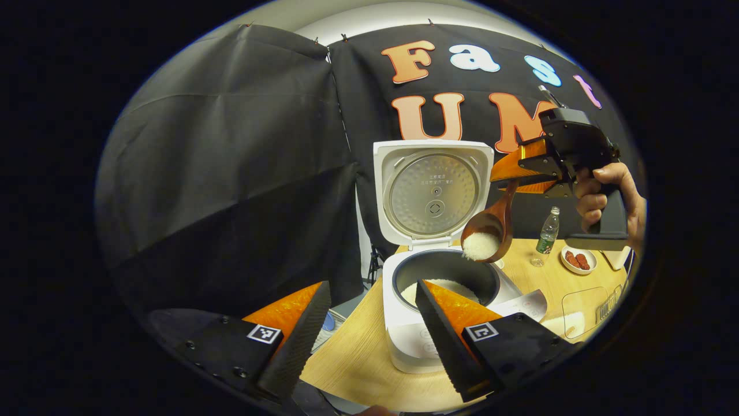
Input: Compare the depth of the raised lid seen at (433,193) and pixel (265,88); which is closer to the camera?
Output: The raised lid seen at (433,193)
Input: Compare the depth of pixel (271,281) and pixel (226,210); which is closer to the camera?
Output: Pixel (226,210)
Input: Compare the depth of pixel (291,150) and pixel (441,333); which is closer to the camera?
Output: Pixel (441,333)
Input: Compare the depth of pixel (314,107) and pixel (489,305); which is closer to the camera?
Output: Pixel (489,305)
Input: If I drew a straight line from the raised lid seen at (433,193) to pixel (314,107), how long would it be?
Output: 71.8 centimeters
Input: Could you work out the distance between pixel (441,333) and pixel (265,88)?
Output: 83.3 centimeters
